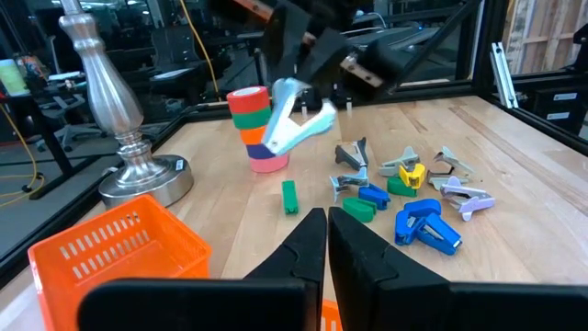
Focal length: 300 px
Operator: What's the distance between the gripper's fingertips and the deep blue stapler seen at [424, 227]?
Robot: 0.223 meters
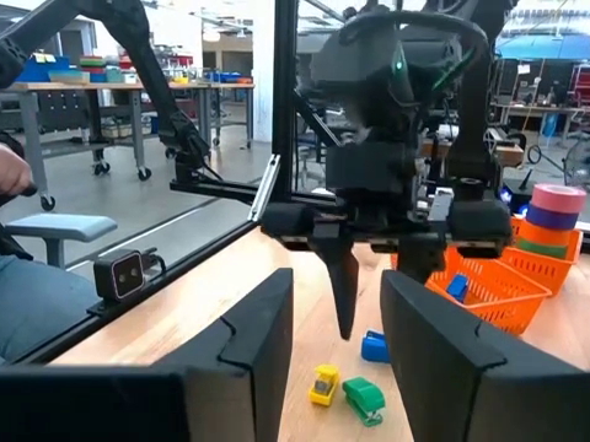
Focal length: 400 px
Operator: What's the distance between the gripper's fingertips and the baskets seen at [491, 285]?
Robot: 0.436 meters
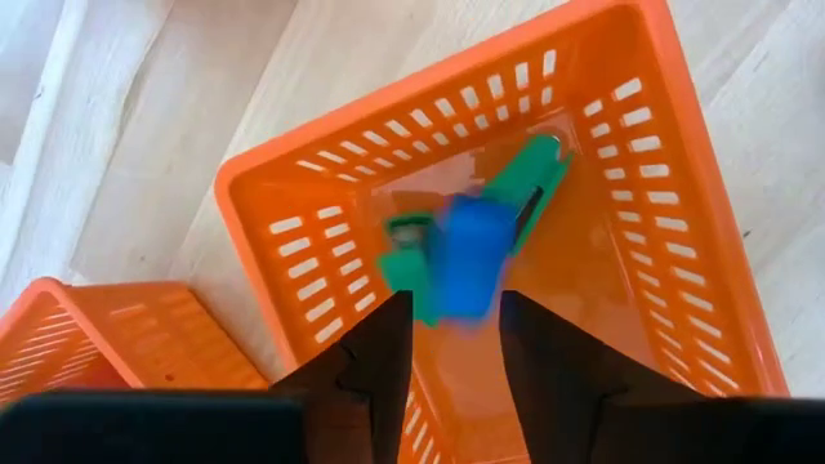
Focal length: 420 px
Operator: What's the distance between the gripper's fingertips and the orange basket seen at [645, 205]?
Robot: 0.063 meters
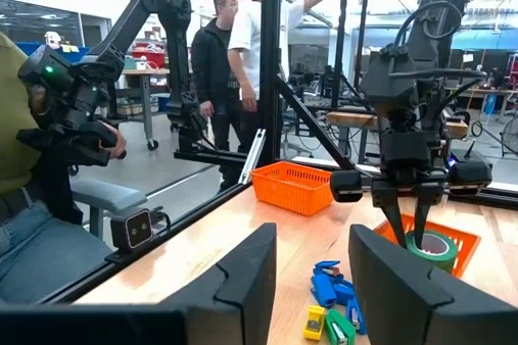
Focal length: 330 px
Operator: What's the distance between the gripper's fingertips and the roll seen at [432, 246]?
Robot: 0.338 meters
